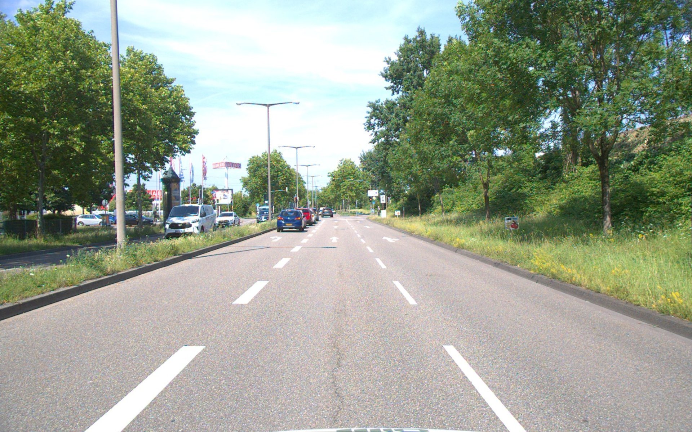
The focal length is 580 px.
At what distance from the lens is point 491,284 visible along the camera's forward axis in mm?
12183

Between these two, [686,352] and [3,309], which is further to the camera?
[3,309]

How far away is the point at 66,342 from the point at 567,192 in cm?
2977

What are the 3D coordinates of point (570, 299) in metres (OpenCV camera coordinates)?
(3.81, 1.45, 10.15)

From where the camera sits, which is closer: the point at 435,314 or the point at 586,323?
the point at 586,323

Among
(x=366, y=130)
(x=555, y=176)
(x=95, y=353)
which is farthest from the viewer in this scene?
(x=366, y=130)

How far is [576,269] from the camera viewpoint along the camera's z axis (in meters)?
11.4

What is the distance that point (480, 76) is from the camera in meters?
18.2

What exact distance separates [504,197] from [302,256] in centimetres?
2297

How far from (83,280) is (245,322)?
4.65m

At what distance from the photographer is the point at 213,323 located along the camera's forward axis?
7953mm

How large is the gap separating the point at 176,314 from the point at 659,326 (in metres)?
6.79

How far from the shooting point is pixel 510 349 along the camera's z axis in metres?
6.51

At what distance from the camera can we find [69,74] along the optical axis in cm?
2645

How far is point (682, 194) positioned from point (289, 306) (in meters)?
15.4

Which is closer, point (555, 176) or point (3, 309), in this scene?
point (3, 309)

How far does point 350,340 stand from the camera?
6940 mm

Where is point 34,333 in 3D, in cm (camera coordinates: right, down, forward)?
(-399, 145, 731)

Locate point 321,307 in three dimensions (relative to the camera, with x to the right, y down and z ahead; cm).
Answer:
(-48, 145, 929)

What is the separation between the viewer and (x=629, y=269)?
31.2ft

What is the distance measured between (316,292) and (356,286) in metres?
1.33

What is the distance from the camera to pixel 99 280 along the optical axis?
450 inches

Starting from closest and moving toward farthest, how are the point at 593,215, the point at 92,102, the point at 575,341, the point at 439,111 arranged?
the point at 575,341 < the point at 593,215 < the point at 92,102 < the point at 439,111
